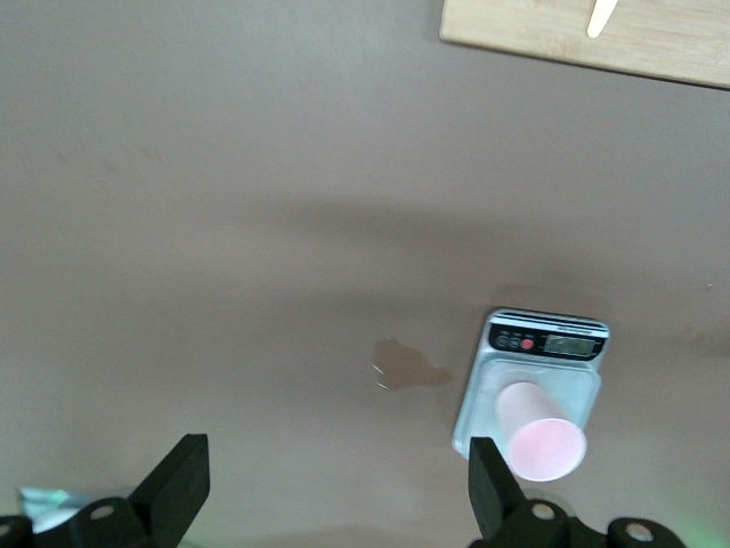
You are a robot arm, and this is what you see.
Laterally, the stain at <402, 365> lies away from the gripper tips by 5.0 cm to the right.
Laterally, the scale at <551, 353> lies away from the gripper tips by 21.7 cm to the right.
